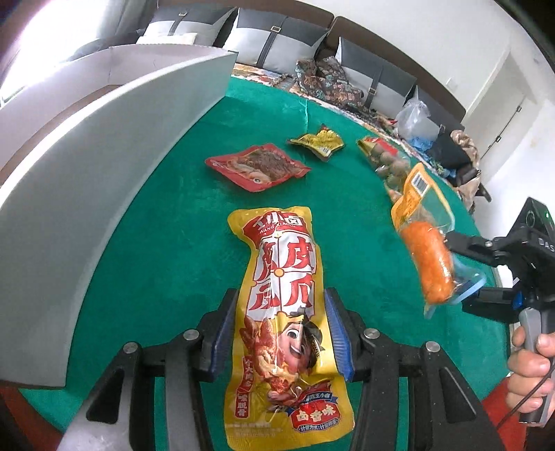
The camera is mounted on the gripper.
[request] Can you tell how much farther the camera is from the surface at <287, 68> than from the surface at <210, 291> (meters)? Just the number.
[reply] 0.786
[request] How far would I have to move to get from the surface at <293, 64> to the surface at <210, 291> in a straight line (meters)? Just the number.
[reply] 1.288
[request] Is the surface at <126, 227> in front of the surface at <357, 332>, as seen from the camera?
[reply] No.
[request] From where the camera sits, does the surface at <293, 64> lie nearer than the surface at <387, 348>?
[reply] No.
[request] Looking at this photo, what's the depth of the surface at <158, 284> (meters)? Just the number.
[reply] 0.128
